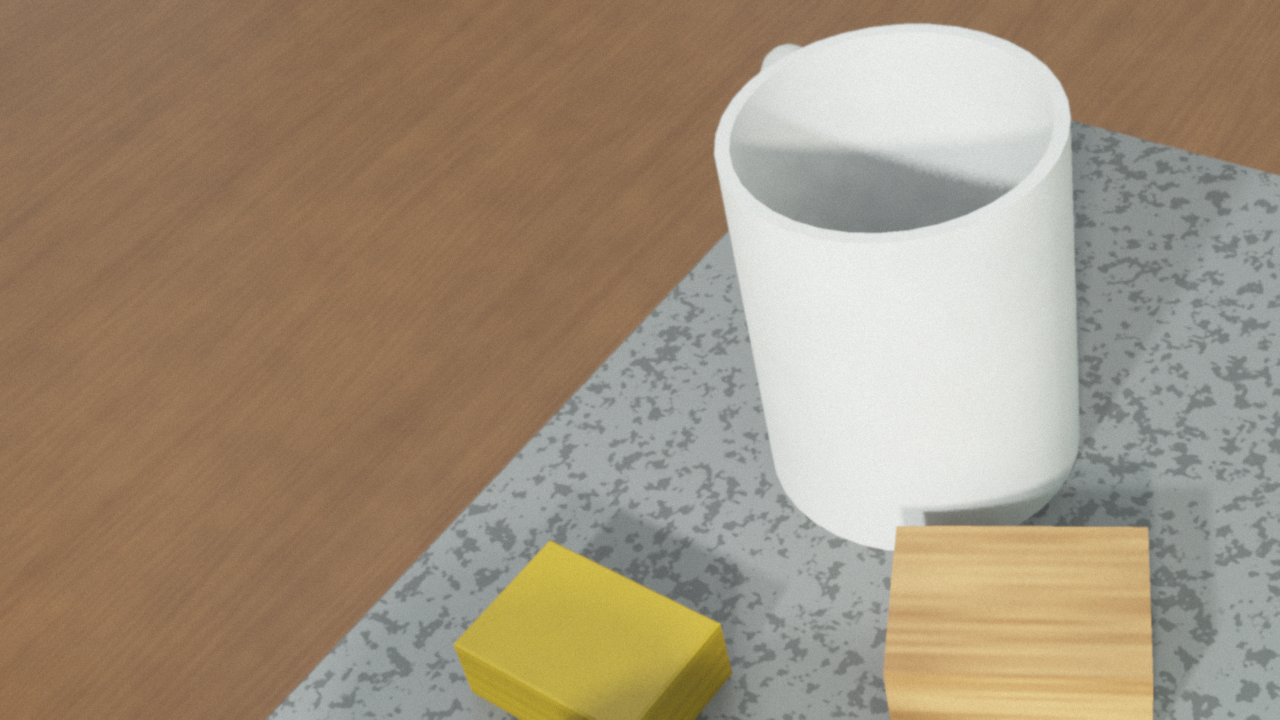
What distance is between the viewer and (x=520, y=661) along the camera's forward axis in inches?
15.95

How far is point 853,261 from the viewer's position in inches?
14.70

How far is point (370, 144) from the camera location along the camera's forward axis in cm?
199.2

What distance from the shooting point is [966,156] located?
435mm

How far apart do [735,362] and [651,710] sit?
0.12 meters

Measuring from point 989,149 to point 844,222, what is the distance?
4.1cm

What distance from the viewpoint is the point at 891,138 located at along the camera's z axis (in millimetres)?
438

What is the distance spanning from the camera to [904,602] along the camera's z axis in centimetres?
39.5

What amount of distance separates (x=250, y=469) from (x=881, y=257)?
136.2 cm

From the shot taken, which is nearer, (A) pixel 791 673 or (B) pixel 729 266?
(A) pixel 791 673

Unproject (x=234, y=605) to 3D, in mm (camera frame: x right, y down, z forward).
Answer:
(-332, 201, 1559)

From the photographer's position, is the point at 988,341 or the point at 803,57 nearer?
the point at 988,341

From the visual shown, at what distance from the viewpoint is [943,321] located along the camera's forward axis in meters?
0.38

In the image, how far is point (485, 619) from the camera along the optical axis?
41.5cm

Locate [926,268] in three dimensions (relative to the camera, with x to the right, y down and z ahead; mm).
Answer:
(56, -18, 373)

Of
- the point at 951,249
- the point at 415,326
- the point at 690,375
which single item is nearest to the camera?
the point at 951,249

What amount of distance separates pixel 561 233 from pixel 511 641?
1432 millimetres

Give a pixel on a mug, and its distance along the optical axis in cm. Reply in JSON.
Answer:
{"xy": [916, 319], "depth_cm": 38.2}
